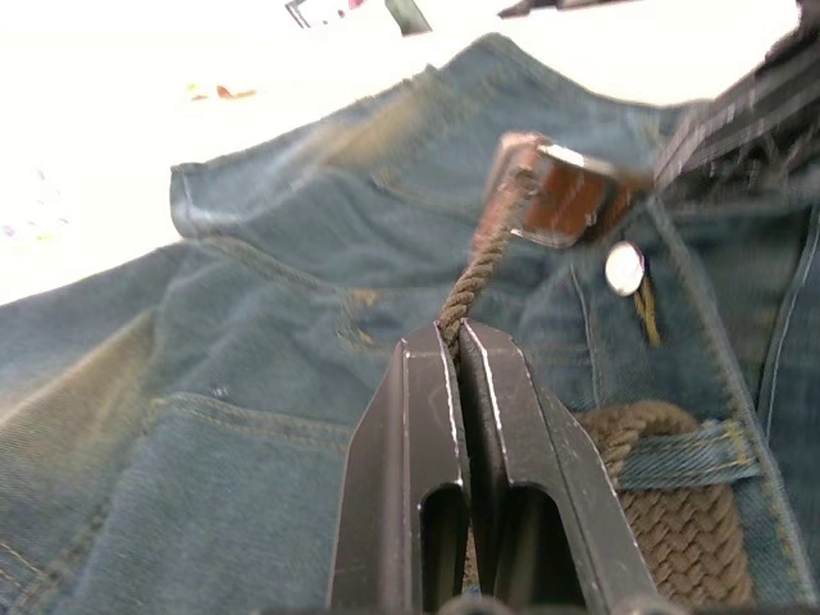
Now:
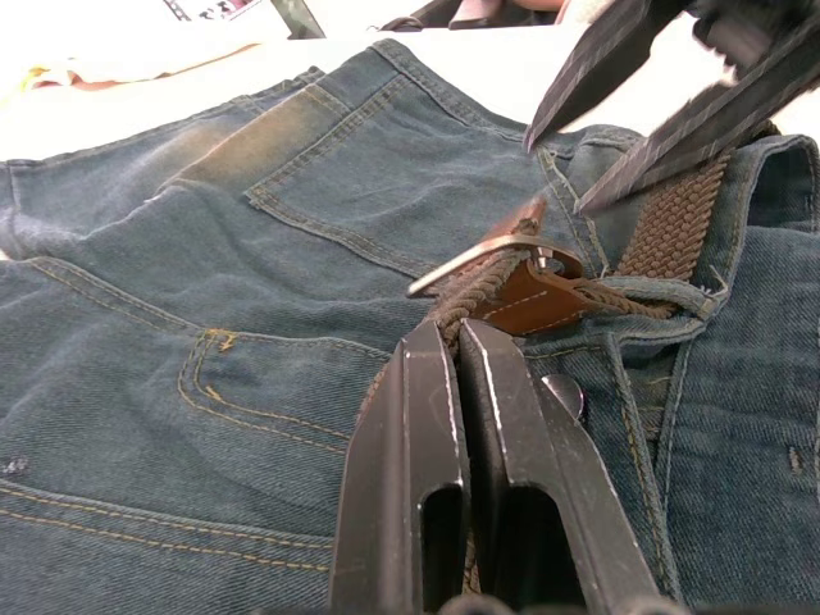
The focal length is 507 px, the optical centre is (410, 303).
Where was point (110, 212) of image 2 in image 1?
[260, 201]
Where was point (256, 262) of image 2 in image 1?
[388, 235]
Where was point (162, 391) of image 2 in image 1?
[324, 338]
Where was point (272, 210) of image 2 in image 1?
[395, 190]
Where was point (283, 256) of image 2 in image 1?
[410, 229]
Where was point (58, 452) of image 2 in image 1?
[251, 382]
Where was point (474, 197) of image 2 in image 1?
hidden
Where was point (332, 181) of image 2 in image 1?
[447, 163]
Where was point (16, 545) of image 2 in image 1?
[231, 444]
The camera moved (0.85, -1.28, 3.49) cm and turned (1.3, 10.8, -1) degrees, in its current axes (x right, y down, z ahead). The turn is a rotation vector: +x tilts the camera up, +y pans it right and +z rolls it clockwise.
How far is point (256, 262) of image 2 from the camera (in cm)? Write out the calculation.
Match in image 1: (388, 235)
Lens distortion: small
Without the rotation = (388, 235) rotated by (-1.3, -10.8, 1) degrees = (292, 244)
Disparity in x = 292 − 256 = 36 px
Pixels from centre = 292 − 410 = -118 px
Depth = (focal length × move right − pixels from centre × move ahead) / disparity = (507 × 0.85 − (-118) × 3.49) / 36 = (430.95 − (-411.82)) / 36 = 842.77 / 36 = 23.4 cm
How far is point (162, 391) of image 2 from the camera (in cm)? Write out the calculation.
Match in image 1: (324, 338)
Lens distortion: small
Without the rotation = (324, 338) rotated by (-1.3, -10.8, 1) degrees = (220, 349)
Disparity in x = 220 − 162 = 58 px
Pixels from centre = 220 − 410 = -190 px
Depth = (focal length × move right − pixels from centre × move ahead) / disparity = (507 × 0.85 − (-190) × 3.49) / 58 = (430.95 − (-663.1)) / 58 = 1094.05 / 58 = 18.9 cm
